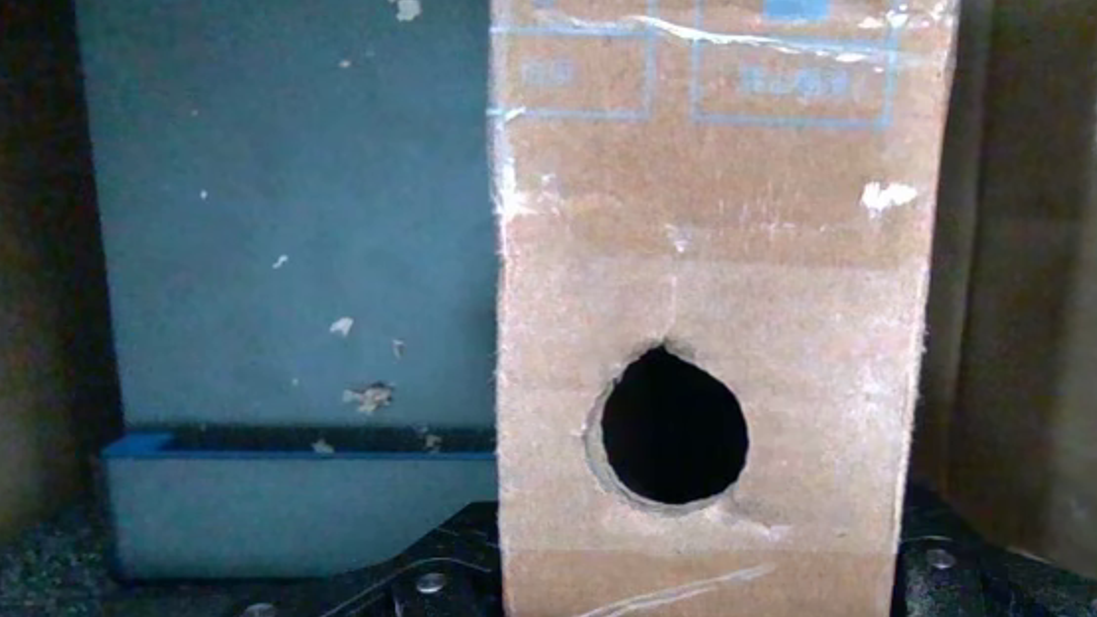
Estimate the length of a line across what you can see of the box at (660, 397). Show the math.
Physical size ~ 5.0 cm
Edges: (499, 397), (916, 397)
Size in the image = 916 - 499 = 417 px
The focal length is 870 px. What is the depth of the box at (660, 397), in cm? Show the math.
Distance = focal length * physical size / size in the image = 870 * 5.0 / 417 = 10.4 cm
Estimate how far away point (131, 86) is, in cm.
21.0
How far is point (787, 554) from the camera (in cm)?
10.9
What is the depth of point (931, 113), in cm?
9.4
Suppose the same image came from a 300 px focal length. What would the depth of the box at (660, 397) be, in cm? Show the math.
Distance = focal length * physical size / size in the image = 300 * 5.0 / 417 = 3.6 cm
